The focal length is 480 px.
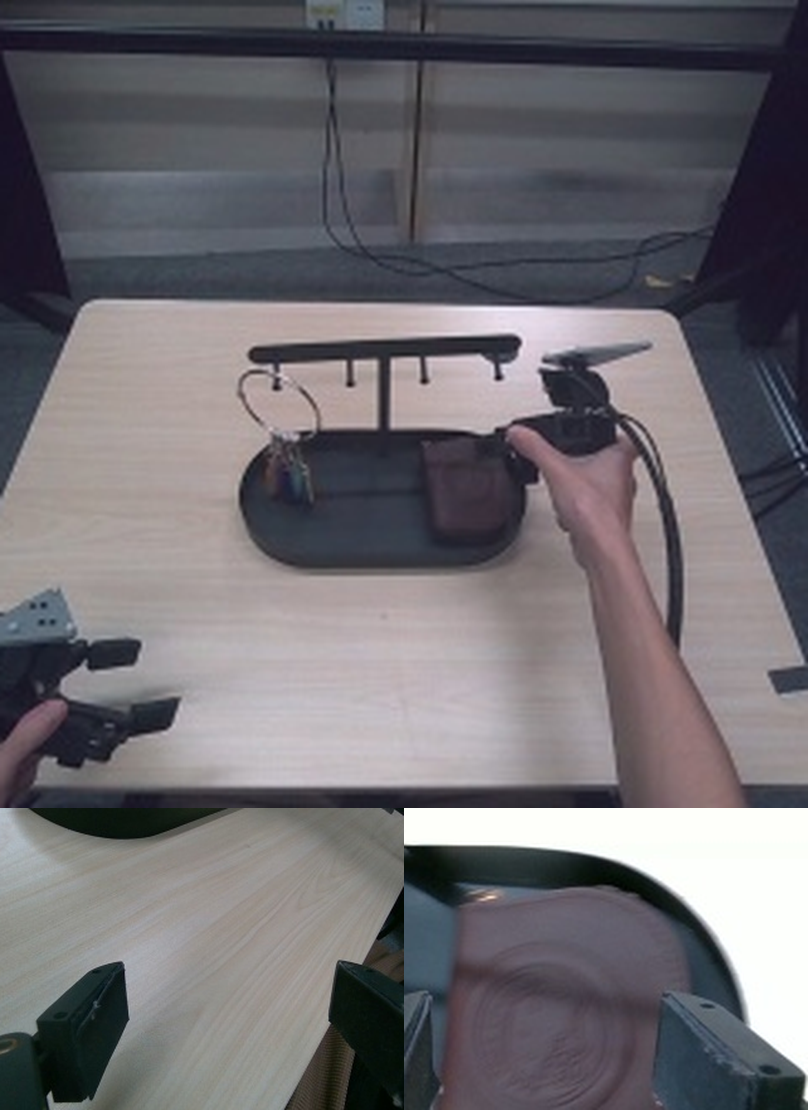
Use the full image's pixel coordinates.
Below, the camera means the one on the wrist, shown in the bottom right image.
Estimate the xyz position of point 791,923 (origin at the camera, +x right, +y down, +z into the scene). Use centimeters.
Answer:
(6.1, -1.1, 18.2)

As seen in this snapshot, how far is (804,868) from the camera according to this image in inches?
7.35

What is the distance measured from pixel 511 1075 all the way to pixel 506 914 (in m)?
0.056

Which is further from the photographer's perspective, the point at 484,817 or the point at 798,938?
the point at 484,817

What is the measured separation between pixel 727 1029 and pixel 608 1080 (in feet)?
0.225

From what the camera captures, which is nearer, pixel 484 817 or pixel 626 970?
pixel 626 970

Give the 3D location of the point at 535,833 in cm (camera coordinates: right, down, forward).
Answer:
(-3.3, -5.7, 22.3)

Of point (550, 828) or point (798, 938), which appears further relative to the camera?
point (550, 828)

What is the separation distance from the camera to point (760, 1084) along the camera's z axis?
0.074 meters

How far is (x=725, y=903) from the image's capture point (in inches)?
7.49

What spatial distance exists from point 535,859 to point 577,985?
0.058 m

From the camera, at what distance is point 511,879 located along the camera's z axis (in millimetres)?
205

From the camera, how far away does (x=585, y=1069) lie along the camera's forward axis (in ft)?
0.502

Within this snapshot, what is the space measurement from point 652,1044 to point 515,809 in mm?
137

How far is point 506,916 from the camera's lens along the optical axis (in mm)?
166

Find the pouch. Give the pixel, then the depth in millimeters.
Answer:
(554, 1009), 158 millimeters

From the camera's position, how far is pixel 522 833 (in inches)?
8.85

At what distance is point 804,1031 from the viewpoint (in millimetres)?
171
